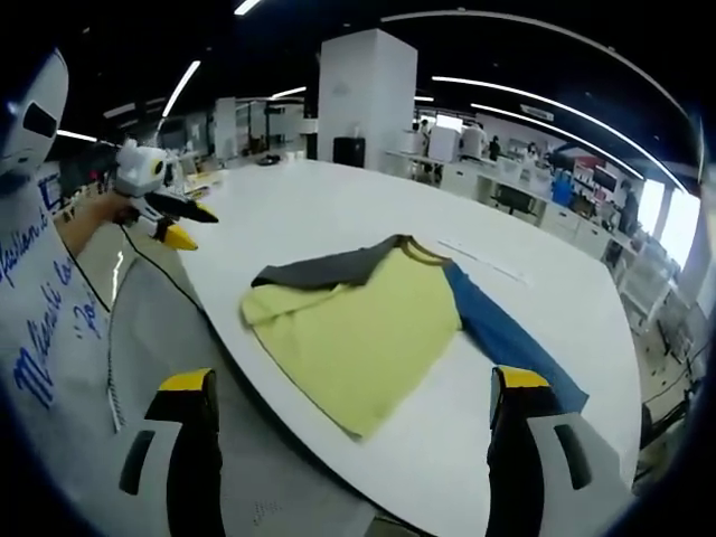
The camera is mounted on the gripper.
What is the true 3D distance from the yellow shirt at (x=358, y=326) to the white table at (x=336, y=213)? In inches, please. ~19.2 inches
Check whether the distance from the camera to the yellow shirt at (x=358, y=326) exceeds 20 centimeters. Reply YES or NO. YES
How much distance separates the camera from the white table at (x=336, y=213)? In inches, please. ~30.2 inches
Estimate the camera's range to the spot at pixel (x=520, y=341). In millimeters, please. ~335 millimeters
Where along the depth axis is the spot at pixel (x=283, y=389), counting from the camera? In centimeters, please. ~27.0 centimeters
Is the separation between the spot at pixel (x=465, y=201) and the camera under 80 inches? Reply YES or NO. YES
